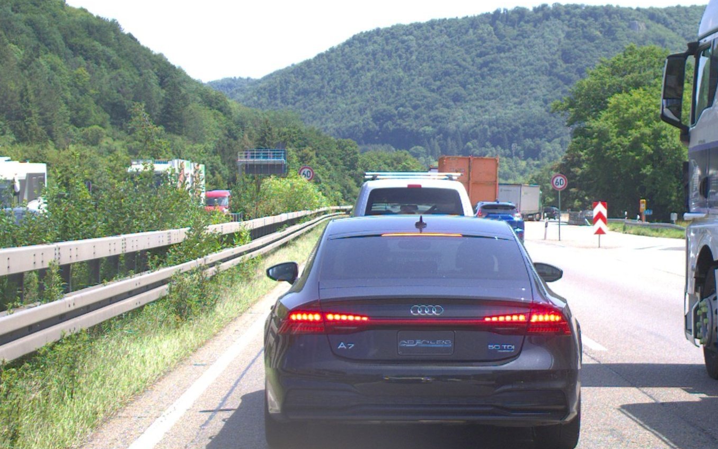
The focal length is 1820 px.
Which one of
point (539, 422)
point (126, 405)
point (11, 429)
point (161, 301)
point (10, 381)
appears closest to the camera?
point (539, 422)

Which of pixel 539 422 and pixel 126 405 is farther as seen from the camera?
pixel 126 405

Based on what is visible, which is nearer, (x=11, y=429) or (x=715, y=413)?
(x=11, y=429)

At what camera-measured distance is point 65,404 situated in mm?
11674

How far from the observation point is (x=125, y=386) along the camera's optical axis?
13202 millimetres

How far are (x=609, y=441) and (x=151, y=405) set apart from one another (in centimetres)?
370

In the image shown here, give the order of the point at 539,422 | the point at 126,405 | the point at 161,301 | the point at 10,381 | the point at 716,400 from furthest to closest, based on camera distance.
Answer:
1. the point at 161,301
2. the point at 716,400
3. the point at 126,405
4. the point at 10,381
5. the point at 539,422

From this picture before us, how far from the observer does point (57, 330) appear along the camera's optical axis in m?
13.6

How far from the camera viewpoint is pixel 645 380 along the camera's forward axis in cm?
1582

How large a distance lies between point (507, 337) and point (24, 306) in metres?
5.34

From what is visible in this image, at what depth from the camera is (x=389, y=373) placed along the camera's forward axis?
31.6 feet

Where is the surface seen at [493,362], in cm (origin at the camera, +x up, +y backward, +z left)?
(-73, -962, -71)

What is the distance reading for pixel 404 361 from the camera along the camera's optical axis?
9743 mm

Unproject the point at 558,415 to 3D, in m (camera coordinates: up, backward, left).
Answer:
(-1.02, -9.71, -1.07)

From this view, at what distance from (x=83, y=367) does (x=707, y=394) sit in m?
5.22

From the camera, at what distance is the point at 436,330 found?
9.64 metres

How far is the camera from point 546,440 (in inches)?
386

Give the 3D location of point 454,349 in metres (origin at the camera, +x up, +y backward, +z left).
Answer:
(-0.67, -9.77, -0.51)

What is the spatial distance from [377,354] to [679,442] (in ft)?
9.40

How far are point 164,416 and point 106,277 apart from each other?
5.44 m

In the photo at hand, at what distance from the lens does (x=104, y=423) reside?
468 inches

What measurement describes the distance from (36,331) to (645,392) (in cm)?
512
